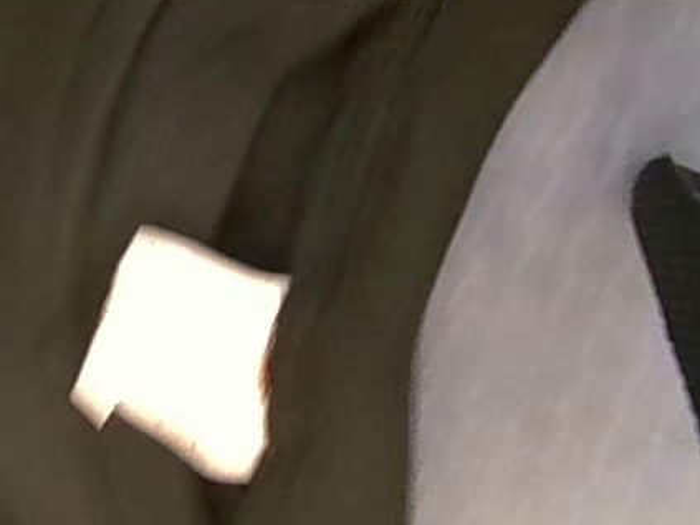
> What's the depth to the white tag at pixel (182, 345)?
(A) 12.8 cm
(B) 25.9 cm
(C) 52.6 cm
A
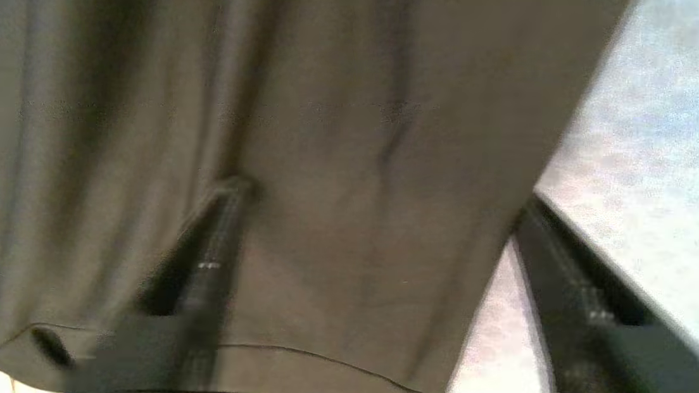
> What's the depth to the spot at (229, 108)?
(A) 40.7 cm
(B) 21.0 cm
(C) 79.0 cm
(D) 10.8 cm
D
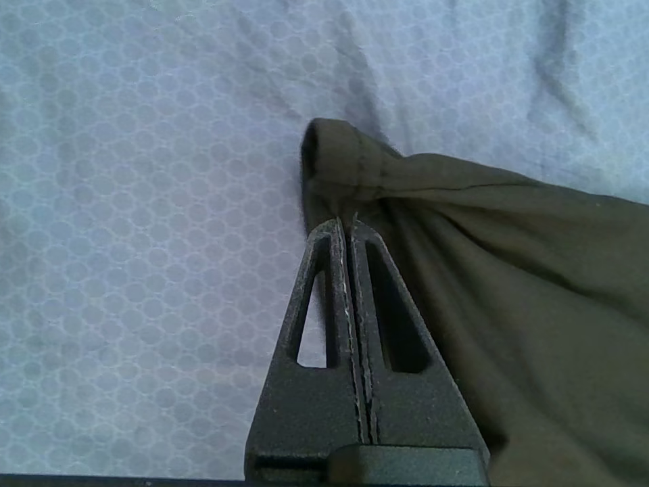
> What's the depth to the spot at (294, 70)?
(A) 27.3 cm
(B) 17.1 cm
B
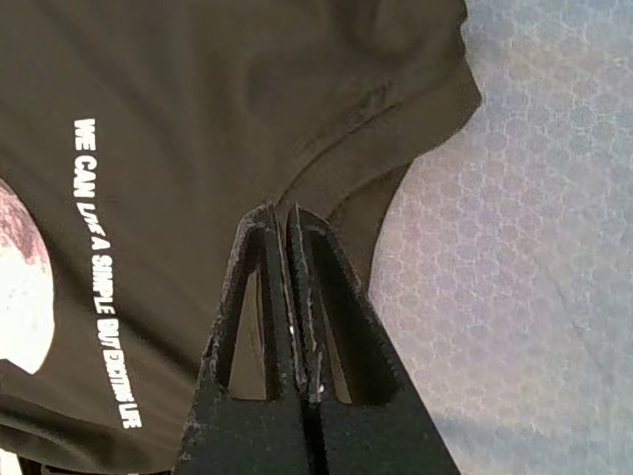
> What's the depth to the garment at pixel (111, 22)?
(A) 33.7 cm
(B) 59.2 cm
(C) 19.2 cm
C
